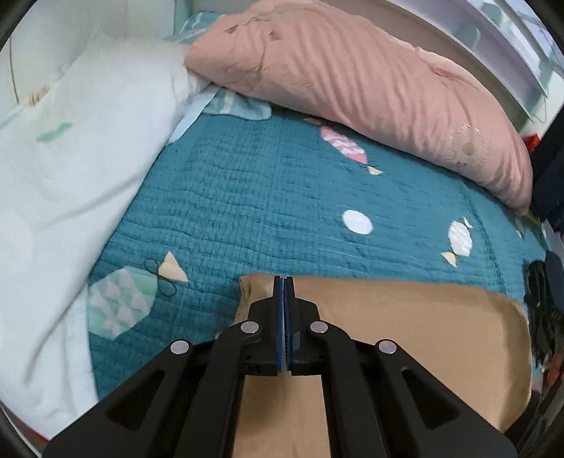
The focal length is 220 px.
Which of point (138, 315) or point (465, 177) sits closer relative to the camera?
point (138, 315)

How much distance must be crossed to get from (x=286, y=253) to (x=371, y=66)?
1.062ft

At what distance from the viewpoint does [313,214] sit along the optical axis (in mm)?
259

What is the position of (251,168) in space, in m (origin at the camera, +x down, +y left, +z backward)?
(-0.078, 0.039, -0.280)

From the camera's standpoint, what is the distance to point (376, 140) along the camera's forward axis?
0.364 m

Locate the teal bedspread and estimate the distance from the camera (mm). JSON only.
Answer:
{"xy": [244, 197], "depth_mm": 252}

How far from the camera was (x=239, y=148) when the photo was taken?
298mm

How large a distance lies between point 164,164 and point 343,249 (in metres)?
0.247

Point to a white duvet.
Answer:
[63, 169]

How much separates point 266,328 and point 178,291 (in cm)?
12.8

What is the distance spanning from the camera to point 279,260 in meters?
0.217

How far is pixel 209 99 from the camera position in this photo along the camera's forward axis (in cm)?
33.7

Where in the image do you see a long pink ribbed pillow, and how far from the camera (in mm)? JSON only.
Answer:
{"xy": [352, 77], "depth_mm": 278}

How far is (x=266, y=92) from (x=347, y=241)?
0.266m

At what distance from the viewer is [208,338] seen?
16.0 cm

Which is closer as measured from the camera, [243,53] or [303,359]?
[303,359]

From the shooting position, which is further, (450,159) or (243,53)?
(450,159)

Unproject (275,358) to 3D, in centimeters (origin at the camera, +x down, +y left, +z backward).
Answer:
(4.5, 0.2, -6.7)

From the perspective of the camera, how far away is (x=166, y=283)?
177mm

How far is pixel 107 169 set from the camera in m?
0.182
